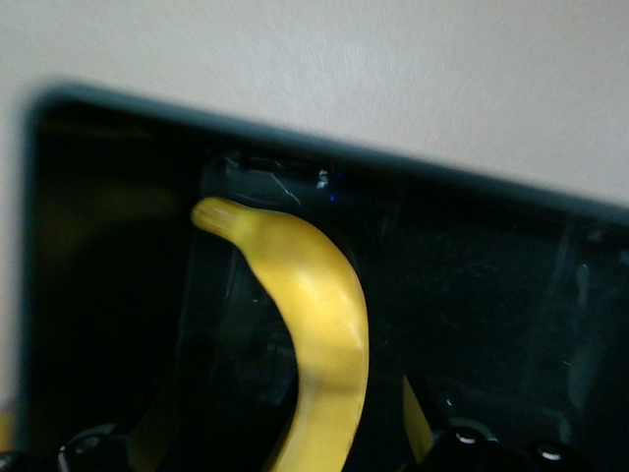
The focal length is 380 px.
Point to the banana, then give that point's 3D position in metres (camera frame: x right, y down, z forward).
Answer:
(314,324), at (-0.001, 0.037, 0.167)

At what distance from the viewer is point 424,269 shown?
19.3 cm

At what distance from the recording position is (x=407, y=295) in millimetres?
197

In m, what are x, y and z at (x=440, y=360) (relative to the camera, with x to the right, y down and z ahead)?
(0.066, 0.064, 0.204)

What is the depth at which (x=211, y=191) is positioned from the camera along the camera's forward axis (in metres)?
0.190

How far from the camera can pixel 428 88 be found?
17.4 cm

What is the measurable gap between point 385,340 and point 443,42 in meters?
0.147

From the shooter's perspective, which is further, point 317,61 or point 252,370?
point 252,370

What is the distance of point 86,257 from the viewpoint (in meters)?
0.129

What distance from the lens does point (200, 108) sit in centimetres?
18.3

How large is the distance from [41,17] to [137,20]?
46 millimetres

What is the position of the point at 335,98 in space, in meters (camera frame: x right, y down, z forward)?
(0.008, -0.066, 0.178)

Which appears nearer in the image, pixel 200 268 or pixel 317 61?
pixel 317 61

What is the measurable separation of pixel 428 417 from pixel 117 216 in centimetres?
12.7

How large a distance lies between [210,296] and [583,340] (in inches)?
7.73

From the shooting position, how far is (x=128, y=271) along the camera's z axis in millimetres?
153

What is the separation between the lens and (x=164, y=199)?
168 millimetres

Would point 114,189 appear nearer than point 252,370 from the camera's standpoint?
Yes
